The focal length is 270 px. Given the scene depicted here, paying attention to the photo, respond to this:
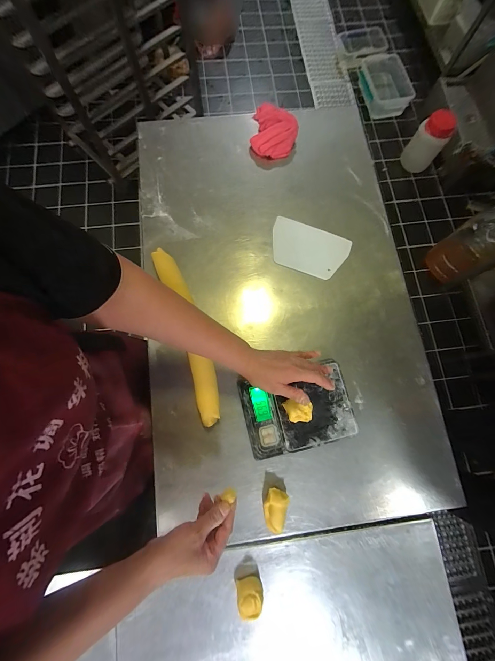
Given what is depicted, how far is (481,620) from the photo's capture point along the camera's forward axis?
42.01 inches

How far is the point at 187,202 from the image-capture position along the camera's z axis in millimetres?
655

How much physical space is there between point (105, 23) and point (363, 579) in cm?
191.0

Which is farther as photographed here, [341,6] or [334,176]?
[341,6]

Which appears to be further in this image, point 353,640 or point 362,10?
point 362,10

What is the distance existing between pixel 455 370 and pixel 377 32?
80.77 inches

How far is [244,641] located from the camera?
0.458 metres

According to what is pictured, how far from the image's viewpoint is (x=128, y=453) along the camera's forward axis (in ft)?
1.468

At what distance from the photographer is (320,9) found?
1.863 meters

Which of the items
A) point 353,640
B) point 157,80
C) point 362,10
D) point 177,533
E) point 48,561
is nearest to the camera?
point 48,561

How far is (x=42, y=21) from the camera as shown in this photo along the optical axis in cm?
106.7

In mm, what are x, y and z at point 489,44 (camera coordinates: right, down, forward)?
(1206, -1422, 1348)

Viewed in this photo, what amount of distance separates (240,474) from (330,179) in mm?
712

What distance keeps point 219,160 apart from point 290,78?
158.7 centimetres

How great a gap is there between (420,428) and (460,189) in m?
1.537

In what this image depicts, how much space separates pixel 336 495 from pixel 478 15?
226.2 centimetres

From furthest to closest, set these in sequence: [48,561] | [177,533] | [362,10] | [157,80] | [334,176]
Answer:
[362,10]
[157,80]
[334,176]
[177,533]
[48,561]

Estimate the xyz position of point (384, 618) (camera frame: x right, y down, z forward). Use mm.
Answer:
(236, 496, 466)

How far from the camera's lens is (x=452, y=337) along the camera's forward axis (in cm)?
135.2

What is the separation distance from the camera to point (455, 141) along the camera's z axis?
1355 millimetres

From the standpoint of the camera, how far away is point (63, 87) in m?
1.155

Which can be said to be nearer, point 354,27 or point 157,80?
point 157,80

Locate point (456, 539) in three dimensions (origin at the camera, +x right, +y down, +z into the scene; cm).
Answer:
(87.2, 87.2, 113.1)
